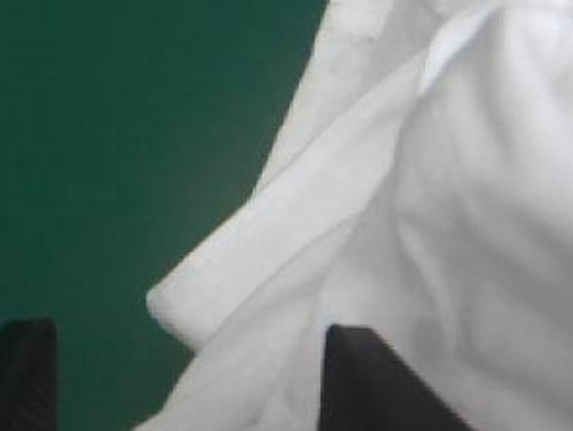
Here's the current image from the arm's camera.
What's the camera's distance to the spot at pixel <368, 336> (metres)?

0.118 metres

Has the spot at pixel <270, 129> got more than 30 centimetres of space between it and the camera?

No

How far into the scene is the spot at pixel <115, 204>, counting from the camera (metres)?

0.254 metres

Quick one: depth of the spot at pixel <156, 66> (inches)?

10.1 inches

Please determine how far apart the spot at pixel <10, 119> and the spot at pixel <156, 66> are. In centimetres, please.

5.4 centimetres

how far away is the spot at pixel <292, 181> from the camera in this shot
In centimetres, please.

19.6 centimetres

